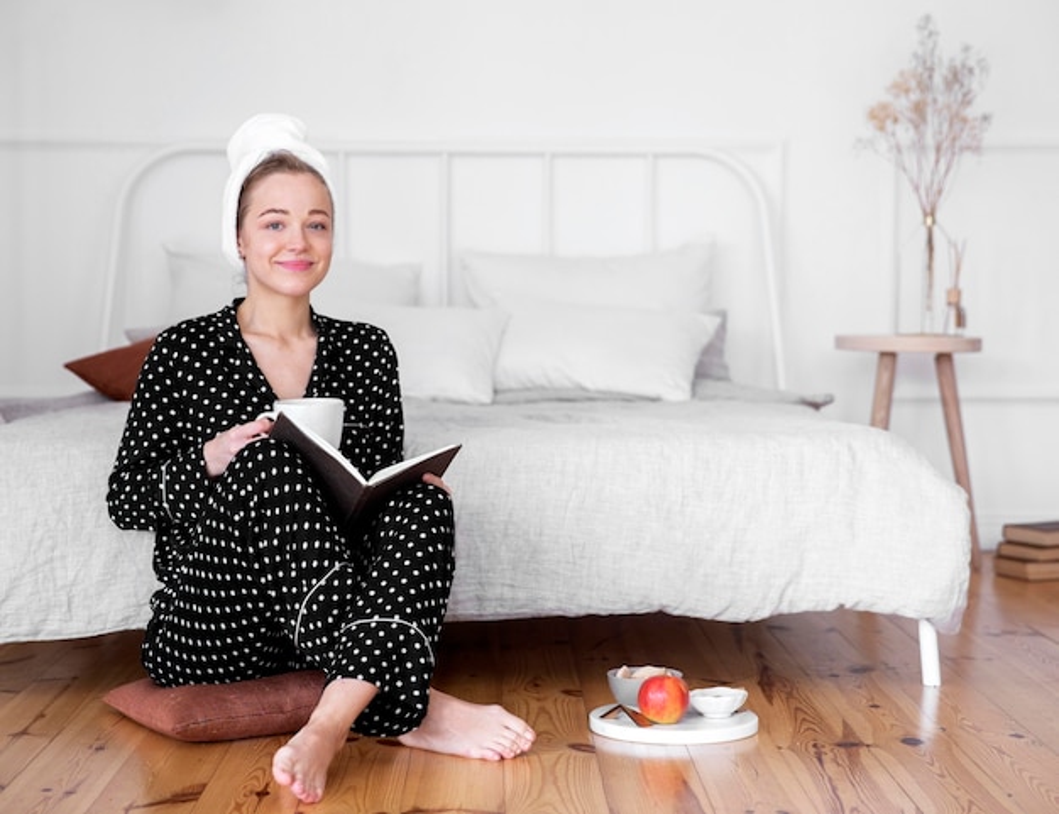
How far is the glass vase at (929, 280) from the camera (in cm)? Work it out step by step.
Endpoints: (929, 212), (927, 333)
True size ≈ 32.5 cm
Size in pixels = √((929 − 927)² + (333 − 212)²) = 121 px
Focal length ≈ 1480 px
Depth = focal length × true size / size in pixels = 1480 × 32.5 / 121 = 397.5 cm
